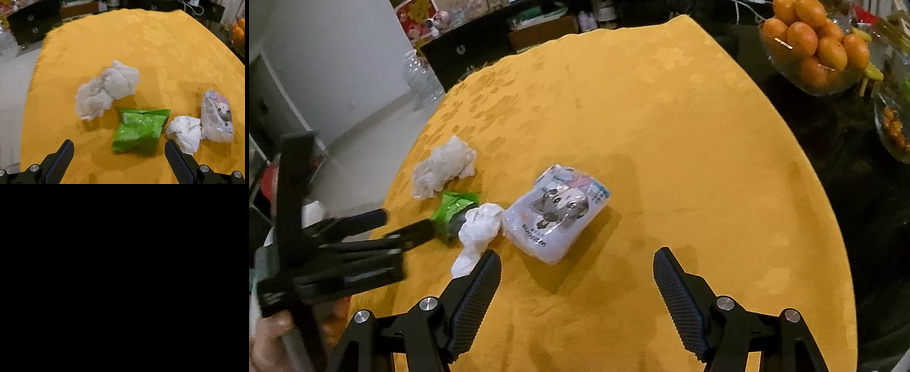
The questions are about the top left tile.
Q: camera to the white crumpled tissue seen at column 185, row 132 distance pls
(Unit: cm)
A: 12.9 cm
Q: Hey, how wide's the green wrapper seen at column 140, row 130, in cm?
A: 4.9 cm
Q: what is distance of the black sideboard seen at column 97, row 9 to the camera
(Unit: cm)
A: 96.4 cm
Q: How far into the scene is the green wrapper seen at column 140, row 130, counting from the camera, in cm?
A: 14.1 cm
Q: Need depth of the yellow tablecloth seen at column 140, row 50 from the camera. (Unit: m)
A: 0.250 m
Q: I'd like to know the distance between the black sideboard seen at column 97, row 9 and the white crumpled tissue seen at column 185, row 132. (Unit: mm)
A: 1272 mm
